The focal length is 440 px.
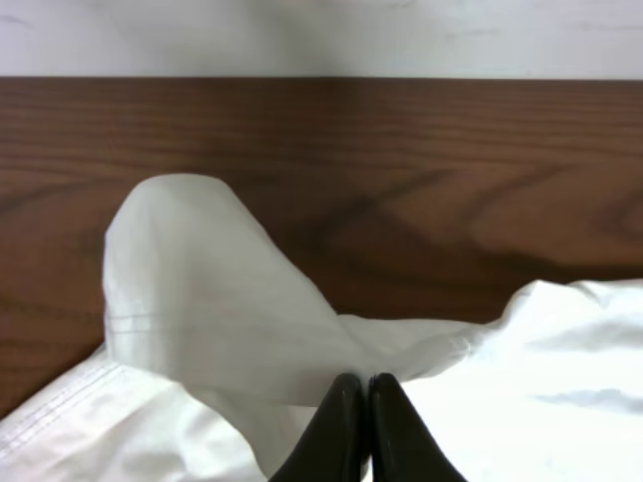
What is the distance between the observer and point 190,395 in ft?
0.719

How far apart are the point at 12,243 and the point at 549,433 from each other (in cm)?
31.1

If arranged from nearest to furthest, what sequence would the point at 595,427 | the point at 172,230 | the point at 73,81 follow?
the point at 172,230, the point at 595,427, the point at 73,81

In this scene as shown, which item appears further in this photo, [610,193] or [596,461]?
[610,193]

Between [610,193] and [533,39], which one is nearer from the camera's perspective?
[533,39]

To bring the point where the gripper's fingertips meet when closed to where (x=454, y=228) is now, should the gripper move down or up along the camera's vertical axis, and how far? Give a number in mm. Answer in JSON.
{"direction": "up", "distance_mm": 42}

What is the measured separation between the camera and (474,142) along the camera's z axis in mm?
276

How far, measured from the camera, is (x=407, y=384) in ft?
0.743

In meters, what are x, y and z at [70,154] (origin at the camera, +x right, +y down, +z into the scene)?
(-0.138, -0.048, 0.256)

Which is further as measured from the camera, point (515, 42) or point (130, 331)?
point (515, 42)

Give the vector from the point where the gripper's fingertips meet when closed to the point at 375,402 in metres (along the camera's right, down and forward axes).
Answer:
(0.000, -0.005, -0.018)

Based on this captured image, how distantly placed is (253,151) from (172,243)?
7.9 centimetres

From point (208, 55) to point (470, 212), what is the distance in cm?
18.0

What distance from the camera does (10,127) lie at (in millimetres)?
257

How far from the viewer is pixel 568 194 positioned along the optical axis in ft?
0.893

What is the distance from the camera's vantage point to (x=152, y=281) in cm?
21.6

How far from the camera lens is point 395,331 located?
23.3cm

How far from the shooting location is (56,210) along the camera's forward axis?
0.249m

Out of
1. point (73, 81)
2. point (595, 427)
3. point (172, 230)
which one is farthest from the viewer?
point (73, 81)

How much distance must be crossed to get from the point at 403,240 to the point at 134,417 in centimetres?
16.9

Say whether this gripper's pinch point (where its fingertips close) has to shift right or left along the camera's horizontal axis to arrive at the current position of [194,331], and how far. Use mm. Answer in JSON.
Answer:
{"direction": "left", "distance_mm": 69}

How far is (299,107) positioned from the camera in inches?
10.72

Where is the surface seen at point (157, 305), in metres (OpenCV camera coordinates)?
(-0.077, 0.031, 0.216)

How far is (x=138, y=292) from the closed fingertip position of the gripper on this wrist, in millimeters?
155

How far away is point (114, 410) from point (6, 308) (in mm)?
77

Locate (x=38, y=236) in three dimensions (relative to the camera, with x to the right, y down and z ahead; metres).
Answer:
(-0.148, -0.002, 0.245)
